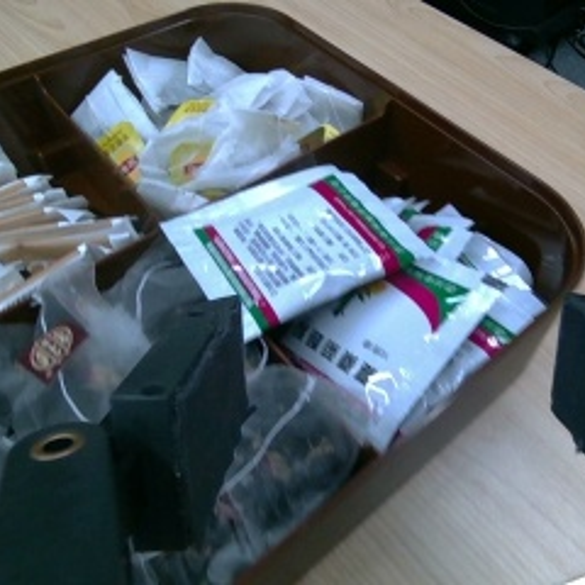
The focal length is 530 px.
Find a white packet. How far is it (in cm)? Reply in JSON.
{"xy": [281, 247], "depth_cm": 19.6}
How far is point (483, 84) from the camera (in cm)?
37.1
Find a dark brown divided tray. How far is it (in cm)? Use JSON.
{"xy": [415, 157], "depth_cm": 26.3}
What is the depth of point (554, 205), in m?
0.214
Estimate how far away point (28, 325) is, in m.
0.185
